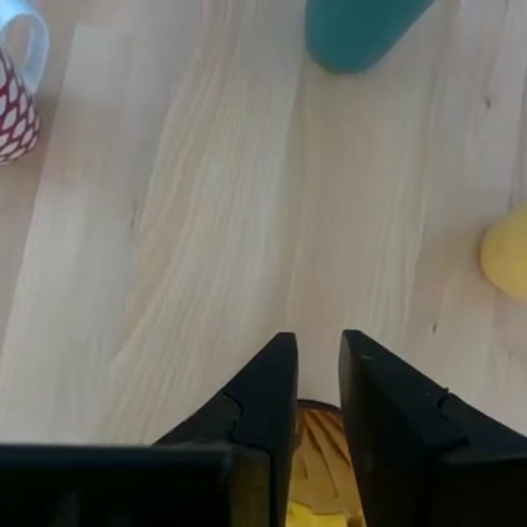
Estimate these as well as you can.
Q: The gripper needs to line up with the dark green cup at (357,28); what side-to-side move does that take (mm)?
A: 48 mm to the right
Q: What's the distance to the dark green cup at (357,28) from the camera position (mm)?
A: 322 mm
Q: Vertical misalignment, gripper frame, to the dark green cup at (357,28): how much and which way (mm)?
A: 99 mm up
